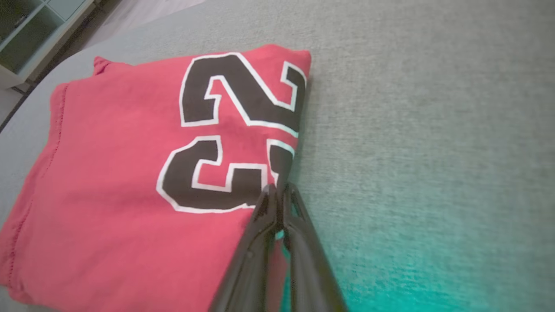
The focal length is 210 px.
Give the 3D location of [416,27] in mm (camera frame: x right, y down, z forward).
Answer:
(83, -87, 123)

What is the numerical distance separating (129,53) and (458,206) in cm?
35.5

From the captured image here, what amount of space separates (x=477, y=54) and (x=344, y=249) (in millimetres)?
120

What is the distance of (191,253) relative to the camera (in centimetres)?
8.9

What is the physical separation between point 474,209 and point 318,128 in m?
0.07

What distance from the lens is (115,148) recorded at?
126mm

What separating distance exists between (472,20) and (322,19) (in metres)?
0.09

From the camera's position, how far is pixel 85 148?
137 mm

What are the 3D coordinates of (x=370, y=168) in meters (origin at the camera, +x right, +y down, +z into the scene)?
(0.043, -0.002, 0.097)

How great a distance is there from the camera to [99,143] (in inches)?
5.26

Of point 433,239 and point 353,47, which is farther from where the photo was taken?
point 353,47

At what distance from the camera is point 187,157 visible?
0.11 metres

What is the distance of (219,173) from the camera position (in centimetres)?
9.9

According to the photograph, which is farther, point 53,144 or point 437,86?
point 53,144

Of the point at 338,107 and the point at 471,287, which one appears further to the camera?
the point at 338,107

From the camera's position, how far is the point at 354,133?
0.350 feet

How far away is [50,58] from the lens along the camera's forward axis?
4.419 ft
